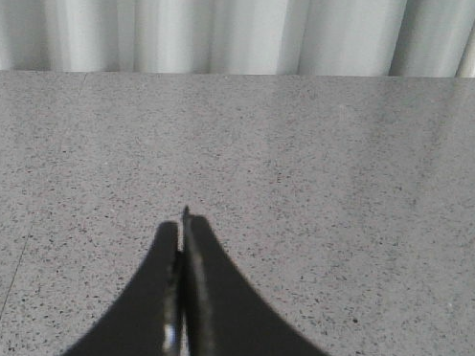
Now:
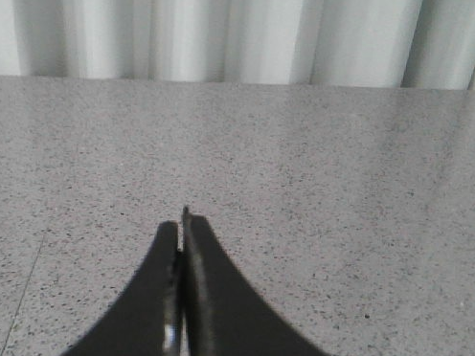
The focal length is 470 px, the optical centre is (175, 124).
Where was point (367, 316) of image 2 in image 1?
[355, 320]
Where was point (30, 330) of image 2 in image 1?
[10, 346]
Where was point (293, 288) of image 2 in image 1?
[281, 292]
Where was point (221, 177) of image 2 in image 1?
[208, 175]
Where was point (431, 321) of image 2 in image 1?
[420, 323]
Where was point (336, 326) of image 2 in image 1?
[324, 332]
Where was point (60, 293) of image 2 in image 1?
[42, 304]
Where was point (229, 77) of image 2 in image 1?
[215, 68]
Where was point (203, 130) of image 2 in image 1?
[189, 125]
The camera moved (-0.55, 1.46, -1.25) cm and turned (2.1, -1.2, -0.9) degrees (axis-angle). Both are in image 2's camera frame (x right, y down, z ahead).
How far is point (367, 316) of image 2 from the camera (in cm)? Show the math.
Match in image 1: (355, 320)
Lens distortion: small
Without the rotation = (355, 320) rotated by (-2.1, 1.2, 0.9) degrees = (366, 345)
Parallax in y = 345 − 316 = 29 px
Pixels from centre = 345 − 124 = 221 px
Depth = (focal length × move down − pixels from centre × move ahead) / parallax = (470 × 1.46 − 221 × (-1.25)) / 29 = (686.2 − (-276.25)) / 29 = 962.45 / 29 = 33.2 cm
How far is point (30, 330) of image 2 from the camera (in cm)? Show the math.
Match in image 1: (10, 346)
Lens distortion: small
Without the rotation = (10, 346) rotated by (-2.1, 1.2, 0.9) degrees = (14, 363)
Parallax in y = 363 − 330 = 33 px
Pixels from centre = 363 − 124 = 239 px
Depth = (focal length × move down − pixels from centre × move ahead) / parallax = (470 × 1.46 − 239 × (-1.25)) / 33 = (686.2 − (-298.75)) / 33 = 984.95 / 33 = 29.8 cm
